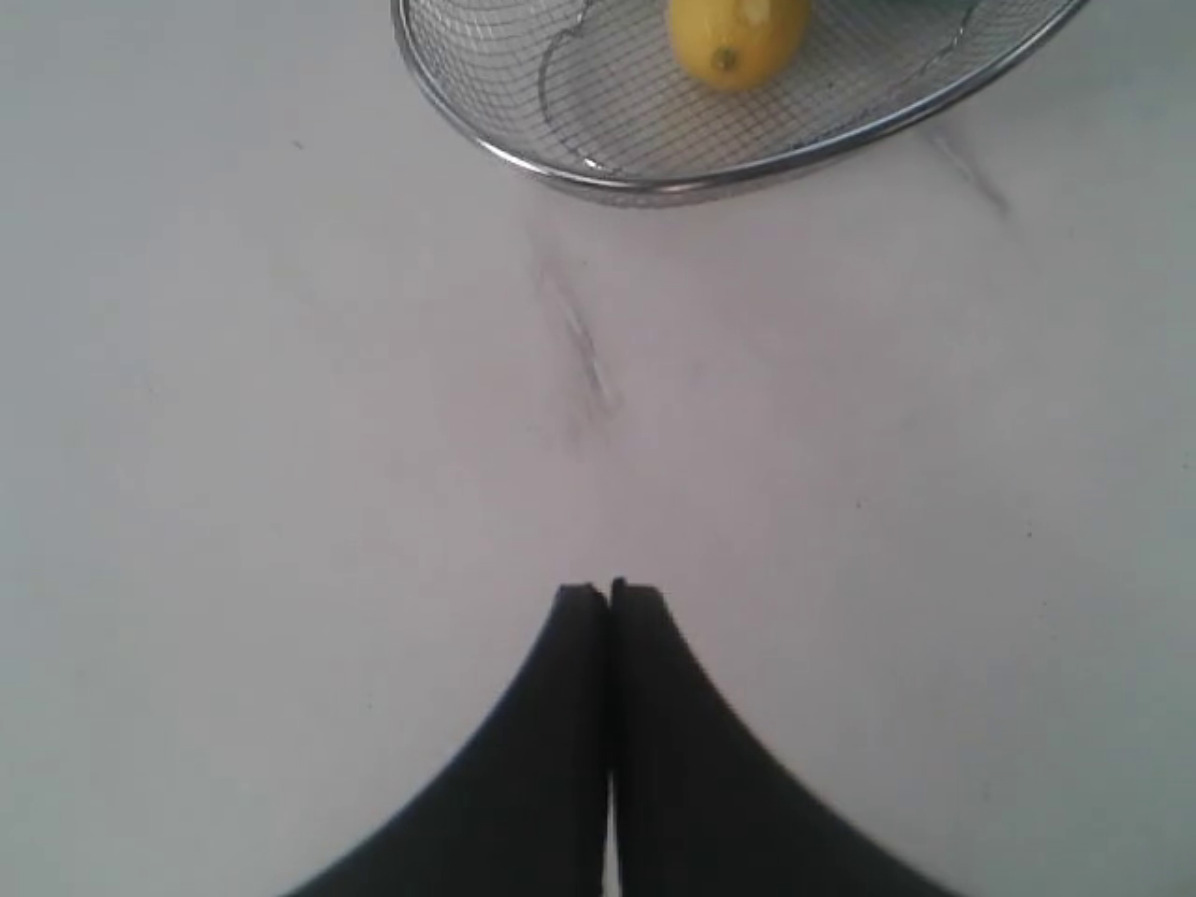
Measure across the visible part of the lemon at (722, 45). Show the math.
Real span ≈ 5.0 cm
Edge pixels: (671, 45), (798, 45)
Span in the image = 798 − 671 = 127 px
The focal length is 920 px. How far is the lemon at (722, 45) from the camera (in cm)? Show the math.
Depth = focal length × real span ÷ span in the image = 920 × 5.0 ÷ 127 = 36.2 cm
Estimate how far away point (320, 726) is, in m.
0.301
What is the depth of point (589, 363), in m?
0.355
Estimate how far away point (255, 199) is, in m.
0.398
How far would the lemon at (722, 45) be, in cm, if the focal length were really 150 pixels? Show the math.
Depth = focal length × real span ÷ span in the image = 150 × 5.0 ÷ 127 = 5.9 cm
